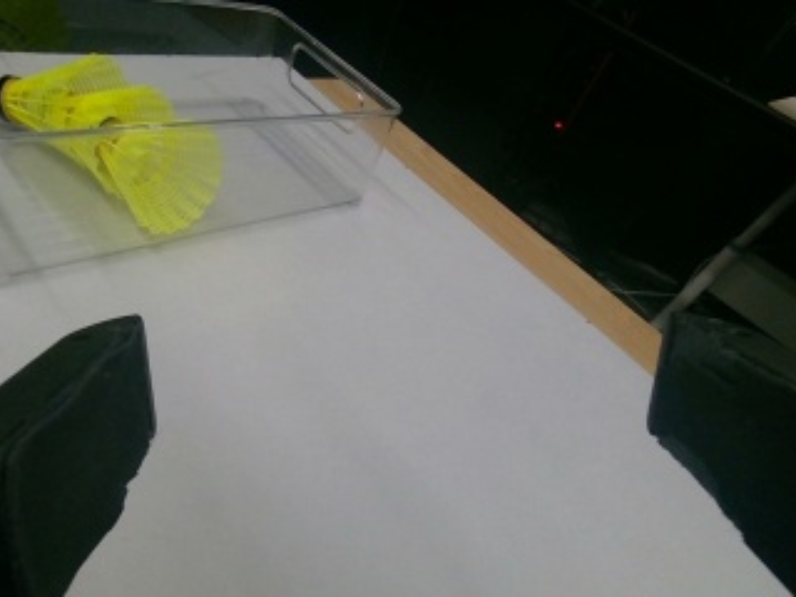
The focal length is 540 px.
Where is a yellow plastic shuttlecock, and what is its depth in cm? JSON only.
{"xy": [155, 165], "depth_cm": 26.2}
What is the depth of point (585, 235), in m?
1.791
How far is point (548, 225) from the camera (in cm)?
193.9
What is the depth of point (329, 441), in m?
0.250
